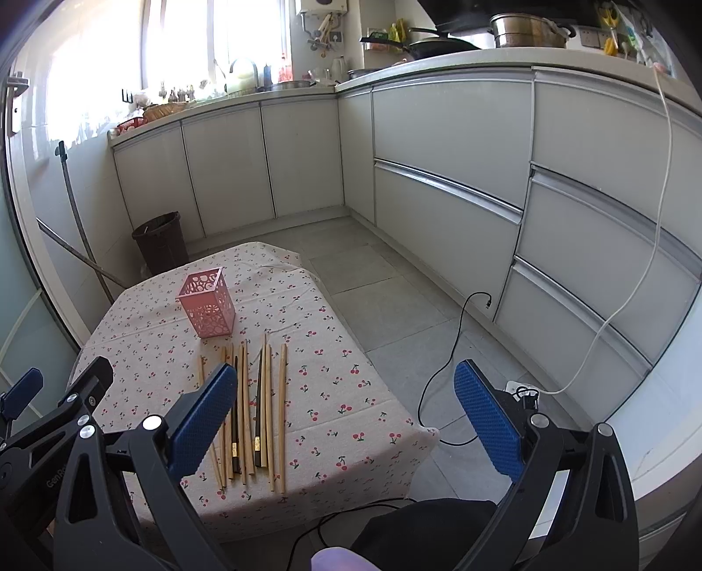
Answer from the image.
Input: What's the distance to point (192, 89) from the camera position (mm)? Tell me briefly.
Output: About 1218 millimeters.
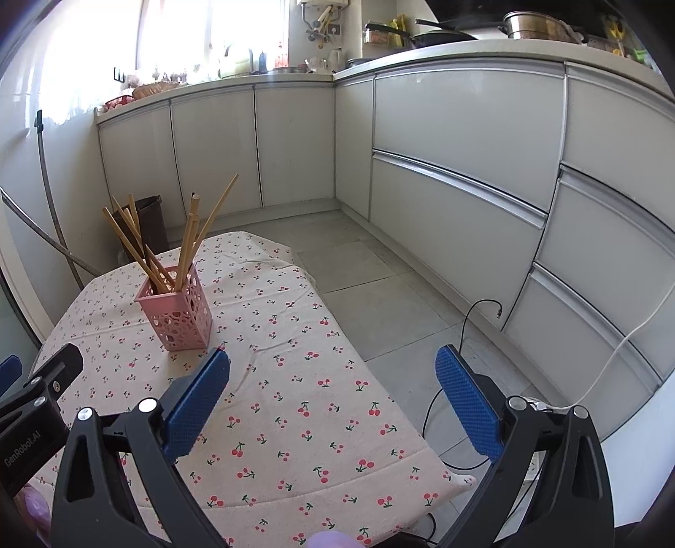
Input: What's the distance to point (256, 339) from the camera position (mm)? Tell me briefly.
Output: About 342 millimeters.
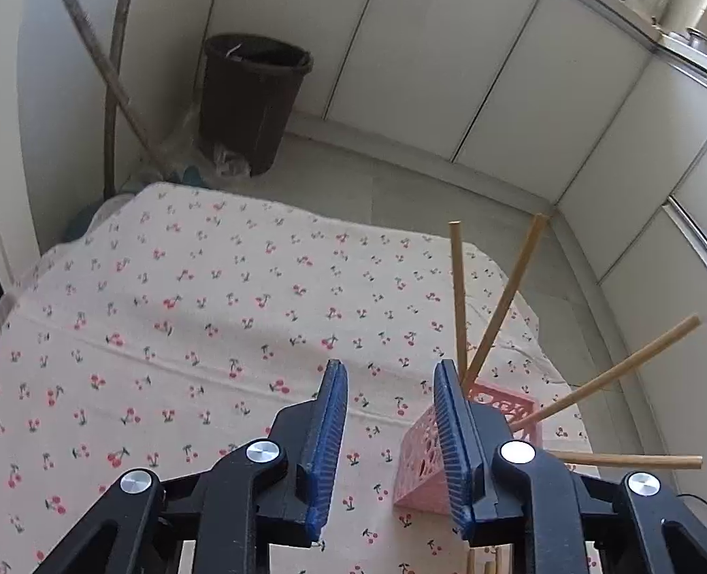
Input: What's the distance to point (342, 305) from the camera position (mm)? Tell me briefly.
Output: About 425 millimeters.
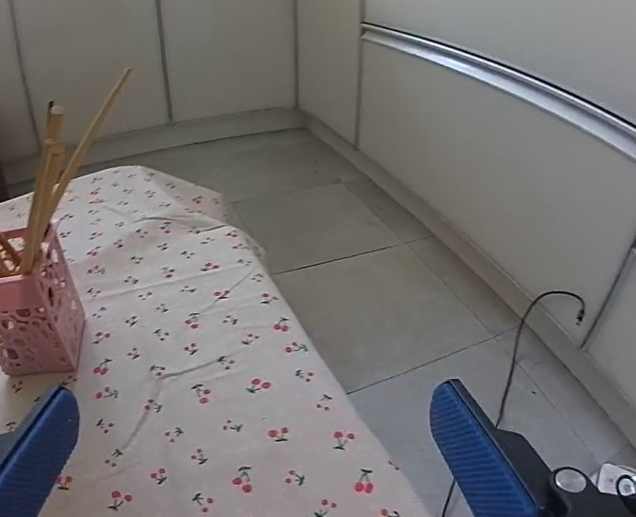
Input: What's the distance to point (137, 22) from the camera position (mm)? Tell me briefly.
Output: About 1025 millimeters.
